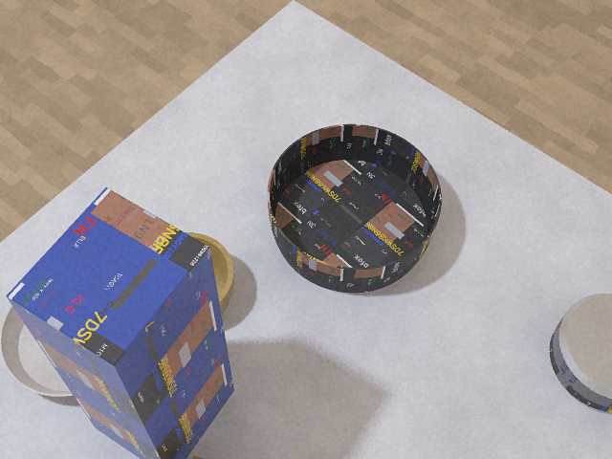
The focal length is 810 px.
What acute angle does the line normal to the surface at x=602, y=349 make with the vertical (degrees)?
0°
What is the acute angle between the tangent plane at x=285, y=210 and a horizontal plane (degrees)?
0°
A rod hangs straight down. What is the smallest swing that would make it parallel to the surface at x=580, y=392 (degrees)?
0°
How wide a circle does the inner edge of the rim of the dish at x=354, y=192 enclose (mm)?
134 millimeters
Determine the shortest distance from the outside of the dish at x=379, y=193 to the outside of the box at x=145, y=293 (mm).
103 millimeters
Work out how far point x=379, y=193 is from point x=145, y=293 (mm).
327 millimeters
